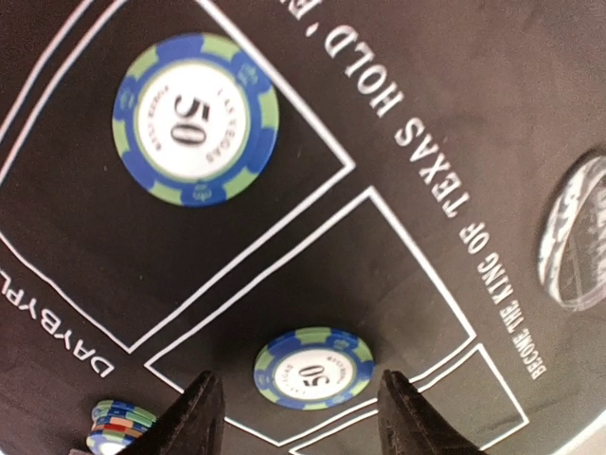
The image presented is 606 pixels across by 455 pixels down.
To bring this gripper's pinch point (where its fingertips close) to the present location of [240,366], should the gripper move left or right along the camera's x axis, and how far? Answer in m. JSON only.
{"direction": "left", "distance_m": 0.020}

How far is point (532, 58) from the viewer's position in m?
0.065

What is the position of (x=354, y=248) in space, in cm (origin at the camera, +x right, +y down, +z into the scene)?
(1.4, 0.7, 8.4)

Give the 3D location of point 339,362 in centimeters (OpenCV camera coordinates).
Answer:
(1.3, 4.4, 9.6)

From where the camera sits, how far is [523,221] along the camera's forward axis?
84 millimetres

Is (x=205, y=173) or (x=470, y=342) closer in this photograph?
(x=205, y=173)

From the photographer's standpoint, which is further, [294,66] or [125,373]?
[125,373]

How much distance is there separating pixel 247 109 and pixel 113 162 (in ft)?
0.121

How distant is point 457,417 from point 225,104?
0.156 metres

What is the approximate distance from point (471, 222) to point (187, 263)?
7.9 cm

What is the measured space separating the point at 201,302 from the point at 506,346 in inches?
4.50

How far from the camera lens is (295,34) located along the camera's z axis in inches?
2.48

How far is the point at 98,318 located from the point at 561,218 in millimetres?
156

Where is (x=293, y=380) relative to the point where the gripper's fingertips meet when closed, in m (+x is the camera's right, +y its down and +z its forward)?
(-0.003, 0.000, 0.004)

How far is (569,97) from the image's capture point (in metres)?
0.069

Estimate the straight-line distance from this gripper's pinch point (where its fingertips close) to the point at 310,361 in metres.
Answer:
0.009

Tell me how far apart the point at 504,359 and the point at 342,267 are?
0.289 feet

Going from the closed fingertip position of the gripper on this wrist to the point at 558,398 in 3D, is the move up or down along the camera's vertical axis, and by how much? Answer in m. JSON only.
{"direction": "down", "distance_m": 0.048}

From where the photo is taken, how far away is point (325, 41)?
0.064 m

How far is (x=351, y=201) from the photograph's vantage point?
79 mm

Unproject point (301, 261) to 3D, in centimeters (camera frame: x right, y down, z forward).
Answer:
(0.0, 1.0, 8.4)

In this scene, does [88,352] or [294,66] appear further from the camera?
[88,352]

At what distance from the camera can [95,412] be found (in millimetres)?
105

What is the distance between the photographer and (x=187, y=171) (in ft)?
0.234

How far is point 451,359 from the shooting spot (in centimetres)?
10.3
